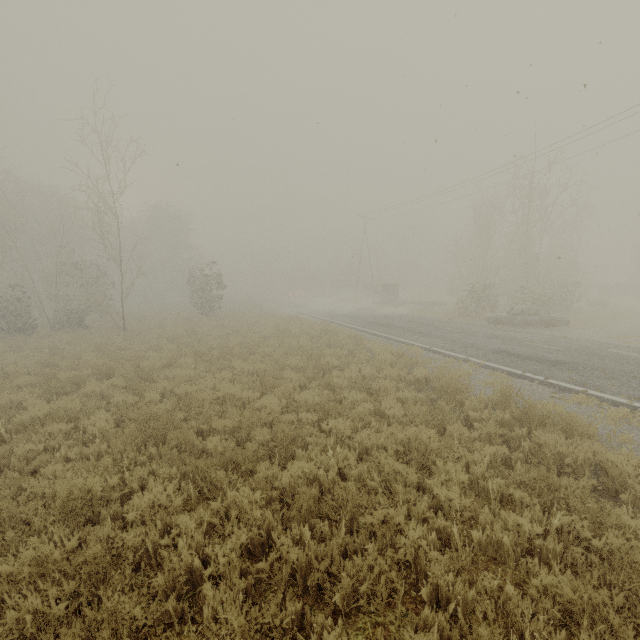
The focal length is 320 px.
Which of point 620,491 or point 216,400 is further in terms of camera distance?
point 216,400

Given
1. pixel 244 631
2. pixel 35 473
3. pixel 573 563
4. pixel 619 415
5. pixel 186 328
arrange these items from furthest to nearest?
pixel 186 328 > pixel 619 415 > pixel 35 473 > pixel 573 563 > pixel 244 631

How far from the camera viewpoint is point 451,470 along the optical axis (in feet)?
14.9

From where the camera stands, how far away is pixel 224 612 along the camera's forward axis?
117 inches

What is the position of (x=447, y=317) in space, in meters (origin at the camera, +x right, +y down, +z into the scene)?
(9.48, -0.19, 23.80)

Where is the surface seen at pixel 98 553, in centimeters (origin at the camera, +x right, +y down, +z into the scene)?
(-224, 236, 323)

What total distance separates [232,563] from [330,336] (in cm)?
1146

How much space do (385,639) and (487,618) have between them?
40.8 inches

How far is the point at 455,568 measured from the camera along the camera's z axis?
340cm

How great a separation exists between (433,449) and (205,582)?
3.75m

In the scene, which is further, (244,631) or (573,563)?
(573,563)

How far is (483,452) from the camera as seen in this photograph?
5.41 meters

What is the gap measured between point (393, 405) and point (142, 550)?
5304 mm

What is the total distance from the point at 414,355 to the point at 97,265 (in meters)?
26.5

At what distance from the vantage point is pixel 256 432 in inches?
251

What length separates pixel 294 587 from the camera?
3.48 meters

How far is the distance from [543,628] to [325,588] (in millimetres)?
1990

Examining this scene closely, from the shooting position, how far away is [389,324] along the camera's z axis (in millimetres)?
20094

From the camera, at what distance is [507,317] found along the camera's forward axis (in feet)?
63.9

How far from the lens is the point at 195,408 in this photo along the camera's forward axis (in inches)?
281

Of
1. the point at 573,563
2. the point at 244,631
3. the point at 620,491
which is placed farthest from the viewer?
the point at 620,491

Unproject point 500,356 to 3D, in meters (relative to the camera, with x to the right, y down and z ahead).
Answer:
(6.50, 1.32, 11.53)

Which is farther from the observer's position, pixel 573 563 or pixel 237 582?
pixel 573 563
